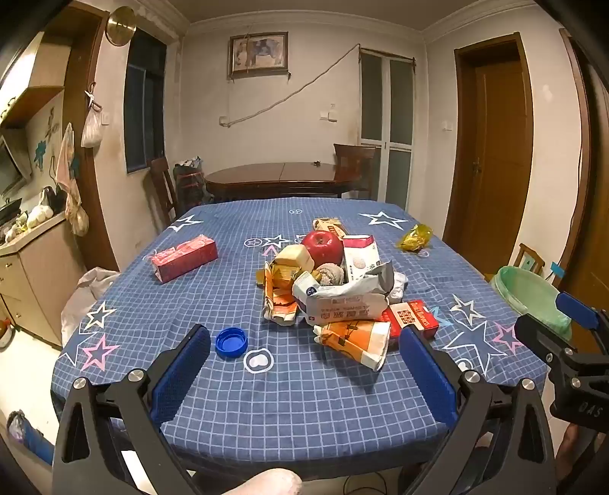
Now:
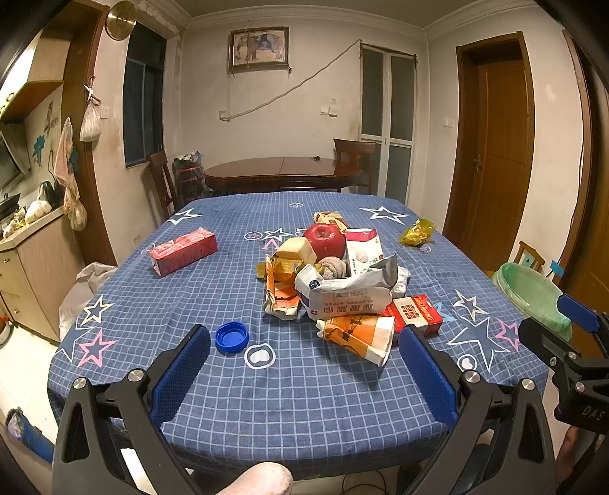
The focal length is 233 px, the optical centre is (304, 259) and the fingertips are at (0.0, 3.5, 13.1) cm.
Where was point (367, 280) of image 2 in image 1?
[363, 287]
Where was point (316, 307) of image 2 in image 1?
[313, 313]
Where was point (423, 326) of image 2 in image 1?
[419, 331]
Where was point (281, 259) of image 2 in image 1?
[280, 266]
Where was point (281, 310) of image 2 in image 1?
[280, 316]
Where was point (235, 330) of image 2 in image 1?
[234, 336]
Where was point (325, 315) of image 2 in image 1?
[322, 321]
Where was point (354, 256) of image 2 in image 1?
[351, 262]
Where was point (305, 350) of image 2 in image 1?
[302, 354]
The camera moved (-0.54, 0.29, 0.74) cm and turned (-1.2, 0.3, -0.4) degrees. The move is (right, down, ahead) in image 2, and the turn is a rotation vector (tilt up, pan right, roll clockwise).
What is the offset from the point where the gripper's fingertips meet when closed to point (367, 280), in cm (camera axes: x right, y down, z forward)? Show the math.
Same point in image 1: (363, 287)
Lens distortion: small
Without the rotation = (363, 287) rotated by (1.2, -0.3, 0.4) degrees = (361, 282)
Parallax in x = 361 − 367 = -6 px, too small to triangulate
Depth by eye ≈ 28.5 cm
Right of the camera ≈ 7.9 cm
Down from the camera ≈ 2.6 cm
Offset = (right, down, depth) − fingertips = (7.9, 2.6, 28.5) − (0.0, 3.5, 13.1) = (7.9, -0.9, 15.4) cm
Between the fingers? no
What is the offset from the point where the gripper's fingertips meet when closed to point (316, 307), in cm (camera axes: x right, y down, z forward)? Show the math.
Same point in image 1: (313, 313)
Lens distortion: small
Without the rotation = (313, 313) rotated by (1.2, -0.3, 0.4) degrees = (311, 308)
Parallax in x = 311 − 316 = -5 px, too small to triangulate
Depth by eye ≈ 28.6 cm
Right of the camera = (x − centre x) × depth ÷ focal length = (316 − 304) × 28.6 ÷ 233 = 1.5 cm
Down from the camera = (y − centre y) × depth ÷ focal length = (307 − 259) × 28.6 ÷ 233 = 5.9 cm
Offset = (right, down, depth) − fingertips = (1.5, 5.9, 28.6) − (0.0, 3.5, 13.1) = (1.5, 2.4, 15.5) cm
Between the fingers? no
